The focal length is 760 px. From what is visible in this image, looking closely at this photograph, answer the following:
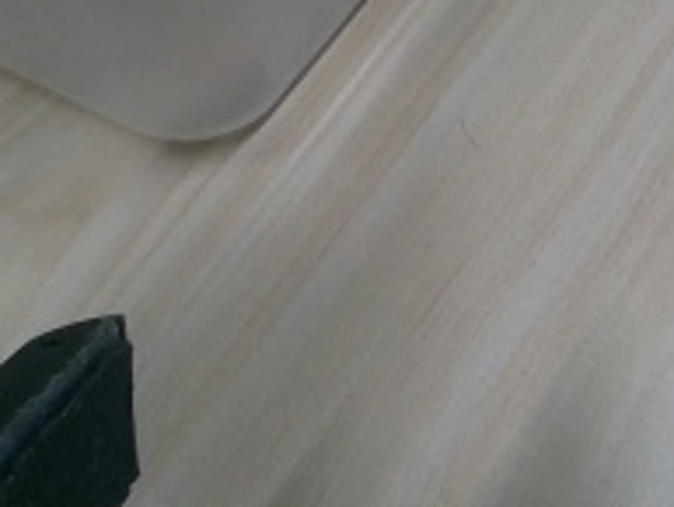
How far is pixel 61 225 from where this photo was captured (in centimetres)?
16.4

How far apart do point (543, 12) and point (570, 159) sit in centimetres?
4.8

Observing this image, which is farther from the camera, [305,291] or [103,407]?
[305,291]

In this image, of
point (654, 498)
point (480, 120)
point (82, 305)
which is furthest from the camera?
point (480, 120)

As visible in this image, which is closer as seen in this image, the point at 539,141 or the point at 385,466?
the point at 385,466

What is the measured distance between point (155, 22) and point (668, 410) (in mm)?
116

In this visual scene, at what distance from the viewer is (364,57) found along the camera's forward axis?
0.189 metres

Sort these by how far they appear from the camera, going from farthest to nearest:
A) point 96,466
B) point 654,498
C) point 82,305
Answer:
point 82,305 > point 654,498 > point 96,466

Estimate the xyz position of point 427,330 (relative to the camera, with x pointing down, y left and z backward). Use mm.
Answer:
(15, -18, -149)

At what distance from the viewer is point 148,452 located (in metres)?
0.137

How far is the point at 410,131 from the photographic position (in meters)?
0.176

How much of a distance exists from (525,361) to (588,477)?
0.080ft

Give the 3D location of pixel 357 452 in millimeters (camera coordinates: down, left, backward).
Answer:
(36, -4, -136)

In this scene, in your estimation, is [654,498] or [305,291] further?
[305,291]

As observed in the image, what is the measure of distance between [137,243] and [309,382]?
48 millimetres

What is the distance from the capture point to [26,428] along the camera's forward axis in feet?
0.231

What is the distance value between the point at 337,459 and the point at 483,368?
3.3 cm

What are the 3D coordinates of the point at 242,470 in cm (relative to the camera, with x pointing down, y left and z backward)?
(3.9, 1.7, -13.5)

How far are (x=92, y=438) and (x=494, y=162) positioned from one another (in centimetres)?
11.5

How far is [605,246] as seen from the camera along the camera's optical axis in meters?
0.158

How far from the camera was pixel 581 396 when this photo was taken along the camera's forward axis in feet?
0.462

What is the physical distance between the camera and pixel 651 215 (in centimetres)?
16.2

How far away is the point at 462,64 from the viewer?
7.36 inches
